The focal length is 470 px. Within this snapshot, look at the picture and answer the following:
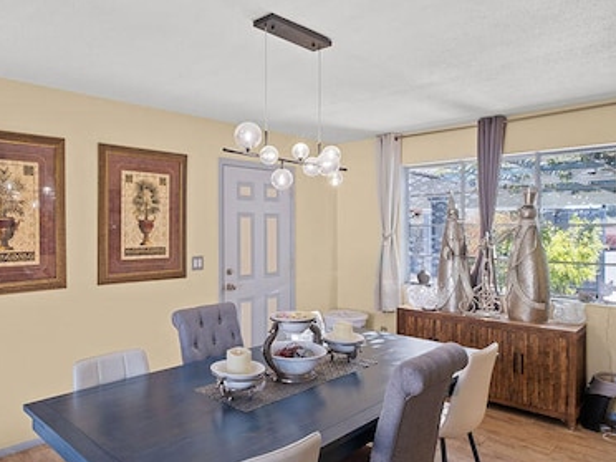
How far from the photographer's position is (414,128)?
4.83 meters

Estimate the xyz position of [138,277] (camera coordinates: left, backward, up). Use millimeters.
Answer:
(1392, -3641, -377)

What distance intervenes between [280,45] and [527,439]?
3169 millimetres

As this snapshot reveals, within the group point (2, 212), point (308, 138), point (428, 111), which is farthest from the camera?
point (308, 138)

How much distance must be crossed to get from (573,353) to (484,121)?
2.04m

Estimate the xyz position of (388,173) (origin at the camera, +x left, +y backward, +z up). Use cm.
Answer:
(-81, -509, 61)

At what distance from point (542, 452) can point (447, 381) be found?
2.07 meters

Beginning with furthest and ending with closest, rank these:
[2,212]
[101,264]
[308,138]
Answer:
[308,138]
[101,264]
[2,212]

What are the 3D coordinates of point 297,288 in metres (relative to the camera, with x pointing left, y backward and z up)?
(0.15, -5.16, -0.64)

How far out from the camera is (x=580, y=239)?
4183 mm

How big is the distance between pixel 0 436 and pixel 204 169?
8.43 ft

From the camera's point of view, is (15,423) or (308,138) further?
(308,138)

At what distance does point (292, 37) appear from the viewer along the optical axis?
2.36 meters

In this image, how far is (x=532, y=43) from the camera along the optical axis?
2.67 meters

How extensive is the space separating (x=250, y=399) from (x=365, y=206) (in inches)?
146

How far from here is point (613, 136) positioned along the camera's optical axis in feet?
13.0

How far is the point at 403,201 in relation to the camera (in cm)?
516

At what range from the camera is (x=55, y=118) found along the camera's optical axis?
311cm

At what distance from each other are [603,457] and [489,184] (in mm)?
2219

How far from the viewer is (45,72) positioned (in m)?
2.75

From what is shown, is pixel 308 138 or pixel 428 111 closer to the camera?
pixel 428 111

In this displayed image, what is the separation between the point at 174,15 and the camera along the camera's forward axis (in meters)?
2.10
